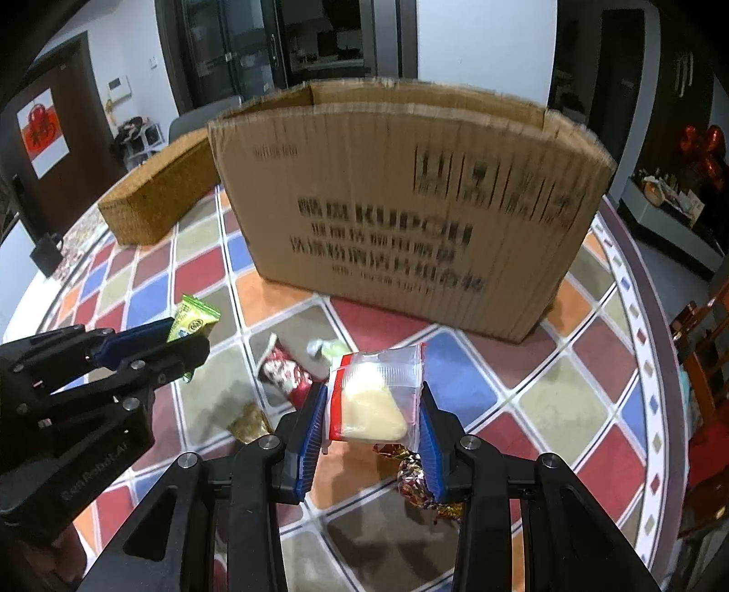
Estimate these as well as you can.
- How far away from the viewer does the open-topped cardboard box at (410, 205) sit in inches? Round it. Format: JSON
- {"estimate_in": 5}
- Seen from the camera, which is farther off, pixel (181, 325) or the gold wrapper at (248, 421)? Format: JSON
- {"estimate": "gold wrapper at (248, 421)"}
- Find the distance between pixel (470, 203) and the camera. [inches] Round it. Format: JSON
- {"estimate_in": 5}
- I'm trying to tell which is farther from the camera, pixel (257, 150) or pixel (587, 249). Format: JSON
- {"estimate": "pixel (587, 249)"}
